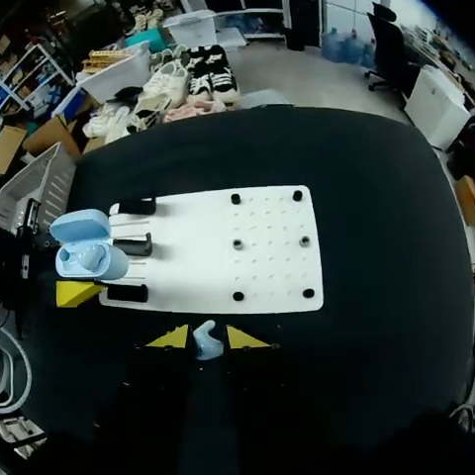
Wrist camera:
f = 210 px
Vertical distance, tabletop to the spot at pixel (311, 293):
1.6 cm
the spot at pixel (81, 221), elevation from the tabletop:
16.9 cm
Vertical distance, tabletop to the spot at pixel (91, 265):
15.8 cm
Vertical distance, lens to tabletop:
25.0 cm
